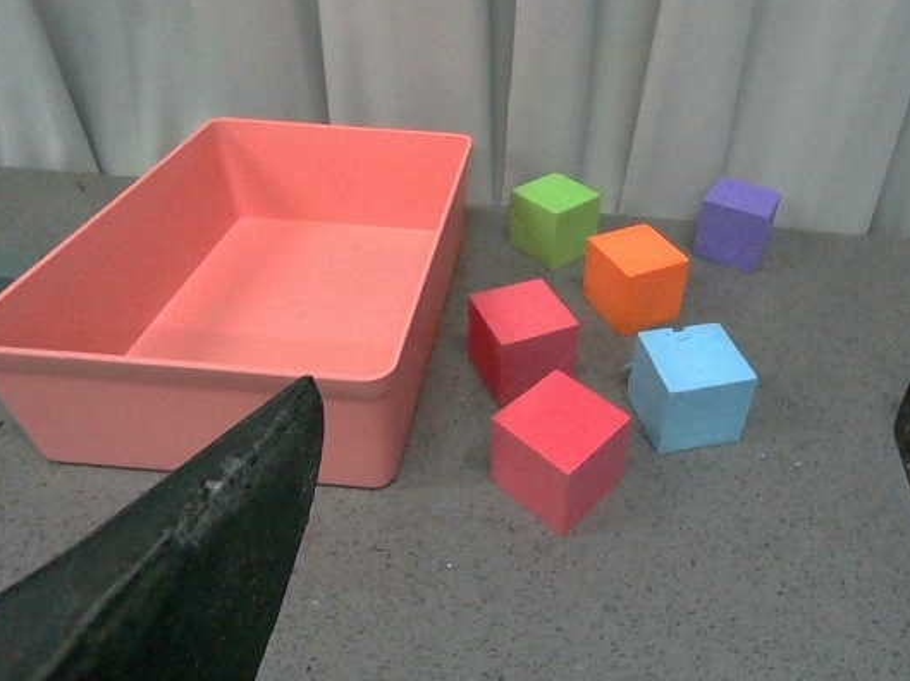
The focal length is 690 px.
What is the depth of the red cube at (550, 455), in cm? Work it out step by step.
Real size ≈ 7.9 cm
Edge pixels: (516, 499), (599, 395)
Size in pixels = √((599 − 516)² + (499 − 395)²) = 133 px
Depth = focal length × real size ÷ size in pixels = 690 × 7.9 ÷ 133 = 41.0 cm
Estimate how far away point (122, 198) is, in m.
0.501
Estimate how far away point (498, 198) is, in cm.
75.5
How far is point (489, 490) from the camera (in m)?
0.428
